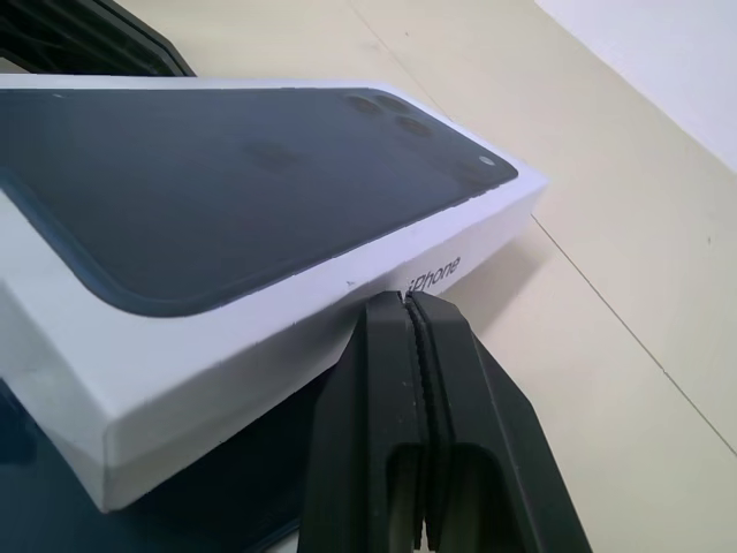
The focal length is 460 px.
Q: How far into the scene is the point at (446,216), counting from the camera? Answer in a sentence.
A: The range from the camera to the point at (446,216) is 12 centimeters.
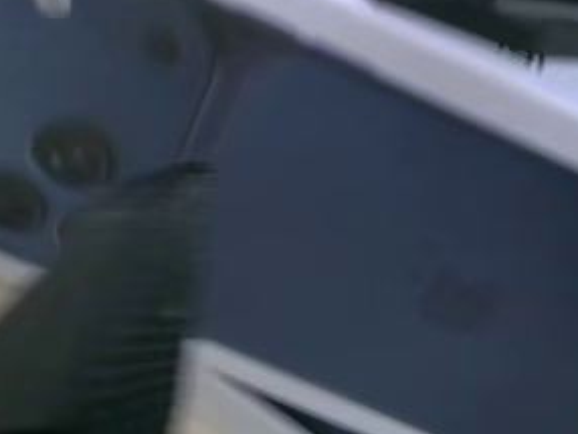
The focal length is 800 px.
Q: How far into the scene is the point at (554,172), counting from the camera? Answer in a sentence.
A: The range from the camera to the point at (554,172) is 13 centimeters.
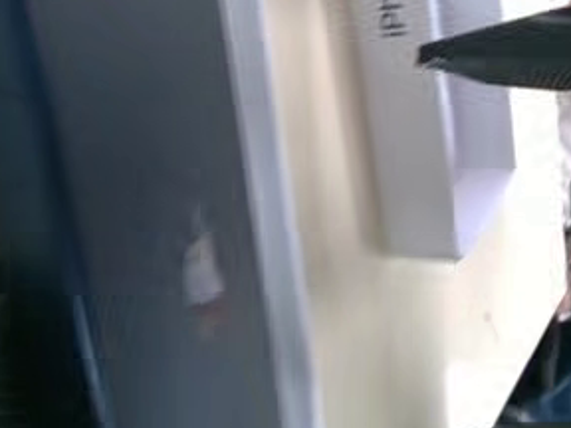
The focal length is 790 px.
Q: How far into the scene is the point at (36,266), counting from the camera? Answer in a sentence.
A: The range from the camera to the point at (36,266) is 8 centimeters.
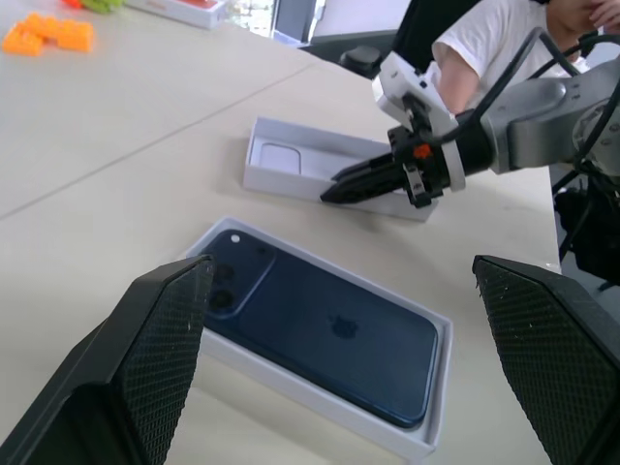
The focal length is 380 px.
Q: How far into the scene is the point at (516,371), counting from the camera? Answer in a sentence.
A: The range from the camera to the point at (516,371) is 8 centimeters.
